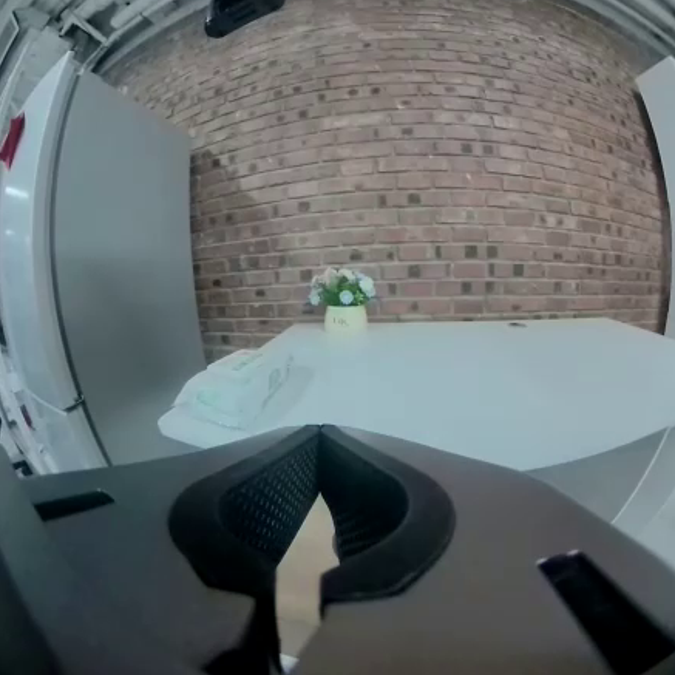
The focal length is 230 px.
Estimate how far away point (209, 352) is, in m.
0.91
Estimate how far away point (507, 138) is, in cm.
57.8
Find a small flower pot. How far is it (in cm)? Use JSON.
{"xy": [342, 320], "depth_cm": 64.3}
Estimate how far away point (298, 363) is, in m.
0.46
